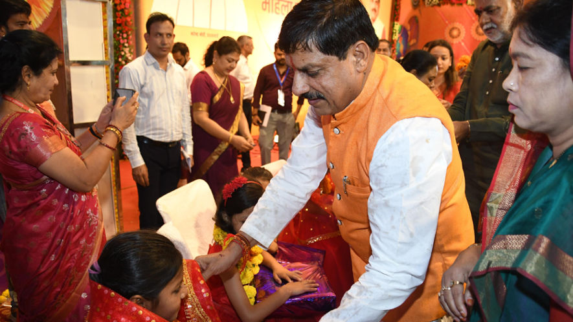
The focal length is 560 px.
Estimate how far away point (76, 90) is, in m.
2.846
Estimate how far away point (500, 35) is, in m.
2.414
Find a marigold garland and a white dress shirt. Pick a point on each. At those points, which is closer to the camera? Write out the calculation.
Marigold garland: at (249, 264), depth ≈ 217.0 cm
White dress shirt: at (157, 105), depth ≈ 308.7 cm
Comparison: 217.0 < 308.7
Closer: marigold garland
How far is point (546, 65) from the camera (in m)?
1.360
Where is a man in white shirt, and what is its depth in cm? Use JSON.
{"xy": [156, 119], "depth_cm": 308.0}
